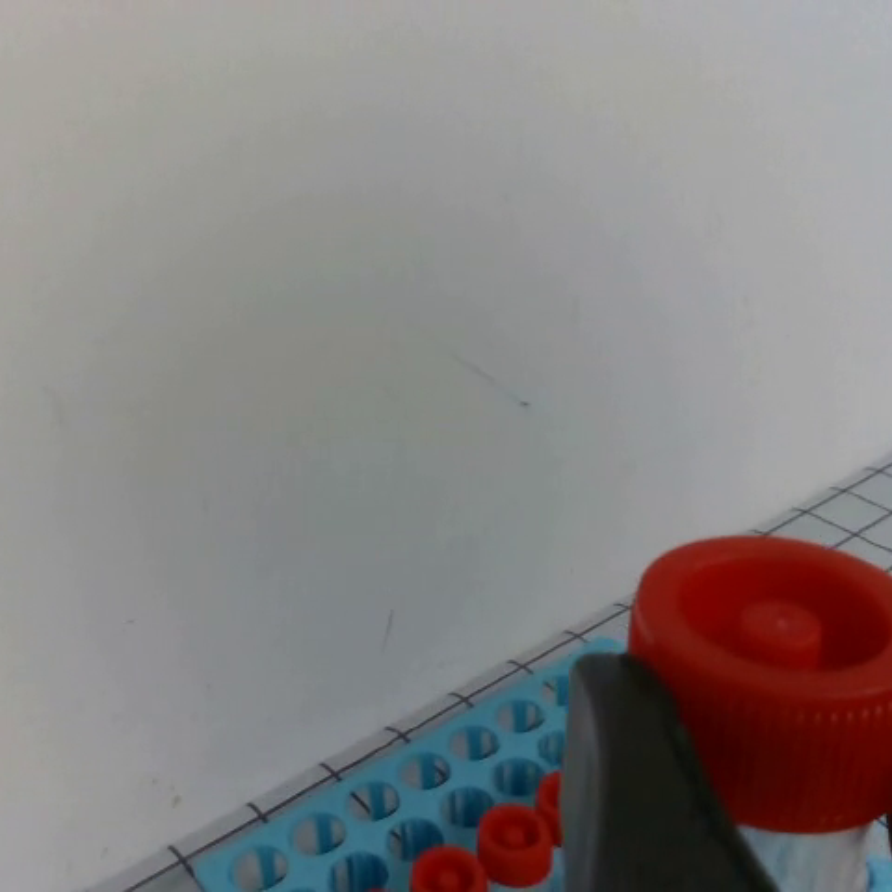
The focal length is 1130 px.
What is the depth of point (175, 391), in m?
0.491
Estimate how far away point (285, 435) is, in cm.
53.4
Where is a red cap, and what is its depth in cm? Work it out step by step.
Pixel: (513, 835)
Edges: (478, 846), (550, 846)
Span in pixels = 550 − 478 = 72 px
Real span ≈ 3.3 cm
Depth = focal length × real span ÷ span in pixels = 1130 × 3.3 ÷ 72 = 51.8 cm
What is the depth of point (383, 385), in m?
0.557
